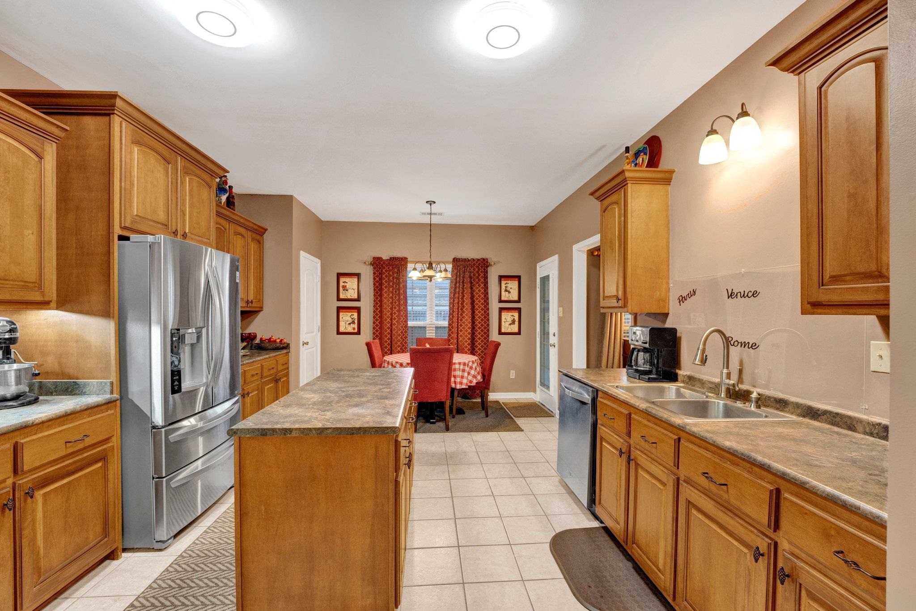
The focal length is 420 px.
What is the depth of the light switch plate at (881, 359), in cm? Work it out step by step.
Endpoints: (879, 341), (879, 373)
Physical size ~ 10.8 cm
Size in the image = 373 - 341 = 32 px
Depth = focal length * physical size / size in the image = 420 * 10.8 / 32 = 141.8 cm
